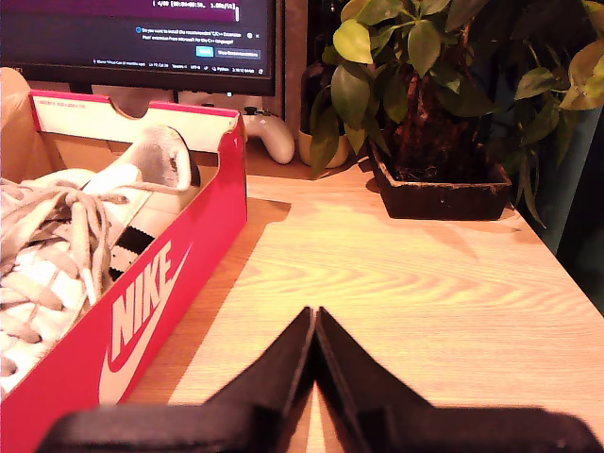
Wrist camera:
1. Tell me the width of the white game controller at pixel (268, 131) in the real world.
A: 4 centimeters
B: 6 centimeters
A
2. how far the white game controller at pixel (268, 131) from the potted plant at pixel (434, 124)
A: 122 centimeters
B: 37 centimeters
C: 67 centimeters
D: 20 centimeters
D
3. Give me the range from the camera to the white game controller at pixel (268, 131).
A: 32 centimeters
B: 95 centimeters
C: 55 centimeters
C
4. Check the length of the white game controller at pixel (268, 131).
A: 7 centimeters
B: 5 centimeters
A
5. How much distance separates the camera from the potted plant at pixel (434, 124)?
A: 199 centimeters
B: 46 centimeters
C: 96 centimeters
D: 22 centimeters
B
